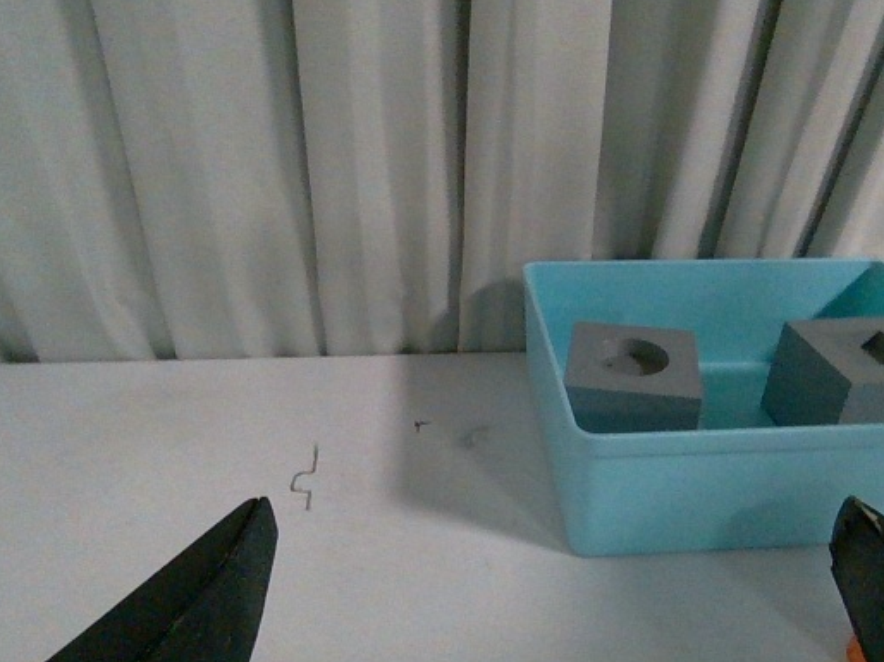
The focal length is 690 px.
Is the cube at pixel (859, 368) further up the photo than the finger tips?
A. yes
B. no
A
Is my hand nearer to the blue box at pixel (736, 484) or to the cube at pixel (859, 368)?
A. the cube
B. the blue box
B
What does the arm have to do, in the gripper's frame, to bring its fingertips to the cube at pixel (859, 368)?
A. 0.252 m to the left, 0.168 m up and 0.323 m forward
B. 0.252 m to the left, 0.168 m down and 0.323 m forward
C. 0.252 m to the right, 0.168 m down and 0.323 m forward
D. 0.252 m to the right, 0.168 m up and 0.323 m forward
C
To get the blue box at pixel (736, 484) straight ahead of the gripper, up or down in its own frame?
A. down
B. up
A
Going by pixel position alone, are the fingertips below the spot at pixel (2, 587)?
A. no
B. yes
A
